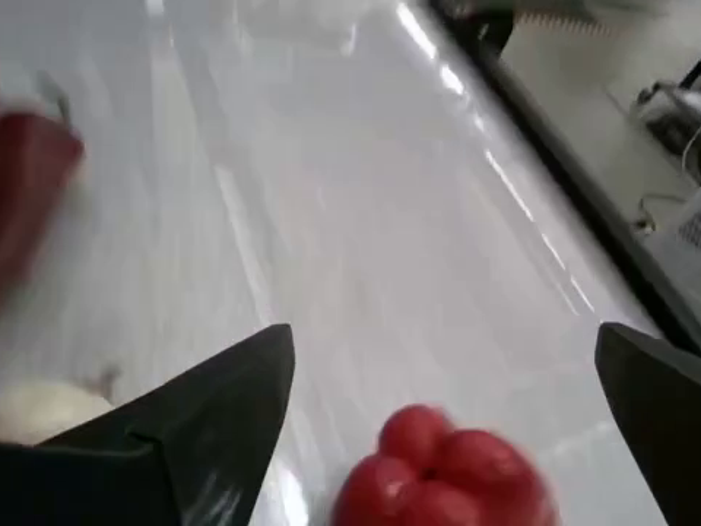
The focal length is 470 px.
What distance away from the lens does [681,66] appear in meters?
3.005

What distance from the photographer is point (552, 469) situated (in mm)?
203

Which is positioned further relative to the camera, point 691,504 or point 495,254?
point 495,254

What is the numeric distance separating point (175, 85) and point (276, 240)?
124 mm

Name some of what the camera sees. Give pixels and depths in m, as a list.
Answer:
- red tomato [438, 471]: 0.132 m

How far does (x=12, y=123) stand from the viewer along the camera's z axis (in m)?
0.193

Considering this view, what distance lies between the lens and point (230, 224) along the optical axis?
9.37 inches

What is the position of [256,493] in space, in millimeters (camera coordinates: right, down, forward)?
(-17, 43, 90)

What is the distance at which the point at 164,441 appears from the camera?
6.3cm

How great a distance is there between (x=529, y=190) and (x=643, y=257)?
88mm

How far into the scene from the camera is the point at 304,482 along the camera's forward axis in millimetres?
174

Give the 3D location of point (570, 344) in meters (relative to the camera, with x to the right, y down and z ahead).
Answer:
(0.120, 0.044, 0.249)

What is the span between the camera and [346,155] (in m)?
0.293

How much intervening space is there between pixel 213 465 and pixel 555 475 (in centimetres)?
18.2

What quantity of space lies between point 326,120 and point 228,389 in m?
0.256

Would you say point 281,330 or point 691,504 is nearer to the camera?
point 691,504

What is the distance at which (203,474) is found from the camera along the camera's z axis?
0.236 ft

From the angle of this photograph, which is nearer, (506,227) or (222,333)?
(222,333)
